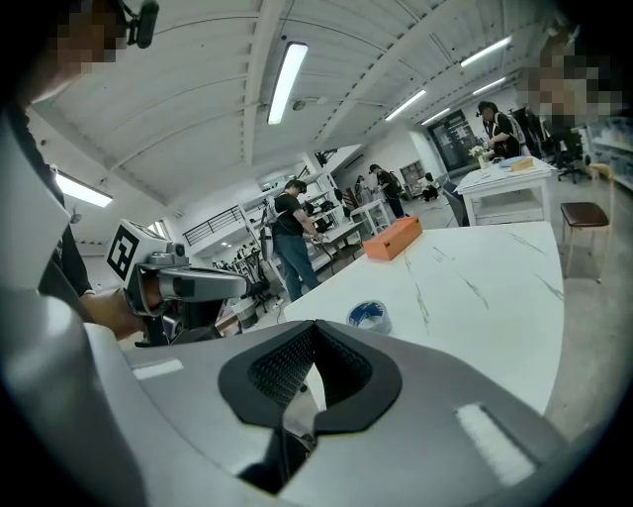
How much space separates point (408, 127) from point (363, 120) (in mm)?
1890

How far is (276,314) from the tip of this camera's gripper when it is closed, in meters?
2.424

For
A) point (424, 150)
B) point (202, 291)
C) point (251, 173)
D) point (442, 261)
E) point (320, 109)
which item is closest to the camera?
point (202, 291)

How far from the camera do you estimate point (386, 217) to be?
320.1 centimetres

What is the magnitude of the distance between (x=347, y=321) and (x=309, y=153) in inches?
157.33

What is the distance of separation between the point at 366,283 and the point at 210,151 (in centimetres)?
302.3

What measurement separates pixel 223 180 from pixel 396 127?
5391 millimetres

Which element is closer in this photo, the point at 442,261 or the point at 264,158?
the point at 442,261

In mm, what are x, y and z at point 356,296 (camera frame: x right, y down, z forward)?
(123, 155, 448)

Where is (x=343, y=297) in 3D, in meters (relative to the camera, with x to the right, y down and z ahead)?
(0.088, 0.167, 0.477)

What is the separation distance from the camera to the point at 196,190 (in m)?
2.561

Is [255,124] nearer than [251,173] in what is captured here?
Yes

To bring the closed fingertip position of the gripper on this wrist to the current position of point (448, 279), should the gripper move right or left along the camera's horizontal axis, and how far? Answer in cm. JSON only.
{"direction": "right", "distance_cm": 32.7}

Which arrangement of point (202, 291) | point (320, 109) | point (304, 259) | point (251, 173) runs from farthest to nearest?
point (251, 173), point (320, 109), point (304, 259), point (202, 291)

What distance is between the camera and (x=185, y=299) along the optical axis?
0.126 metres

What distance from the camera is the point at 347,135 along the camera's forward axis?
3.859m

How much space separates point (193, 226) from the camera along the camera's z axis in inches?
250.15

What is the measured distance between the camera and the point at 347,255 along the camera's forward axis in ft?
6.863

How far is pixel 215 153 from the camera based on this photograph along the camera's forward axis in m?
2.106

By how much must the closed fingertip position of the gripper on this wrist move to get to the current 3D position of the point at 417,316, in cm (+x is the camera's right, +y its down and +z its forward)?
(21.7, 9.1, 15.5)

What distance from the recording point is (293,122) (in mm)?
2406

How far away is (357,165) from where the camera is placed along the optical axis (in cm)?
473.2

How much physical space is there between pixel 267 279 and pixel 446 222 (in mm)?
3432

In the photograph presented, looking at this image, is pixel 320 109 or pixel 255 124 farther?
pixel 320 109

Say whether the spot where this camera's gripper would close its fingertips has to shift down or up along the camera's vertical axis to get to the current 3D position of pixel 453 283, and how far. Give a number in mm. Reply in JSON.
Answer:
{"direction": "down", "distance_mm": 32}

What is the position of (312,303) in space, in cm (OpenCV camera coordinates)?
(-1.9, 21.2, 54.2)

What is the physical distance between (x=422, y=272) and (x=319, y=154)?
17.125 feet
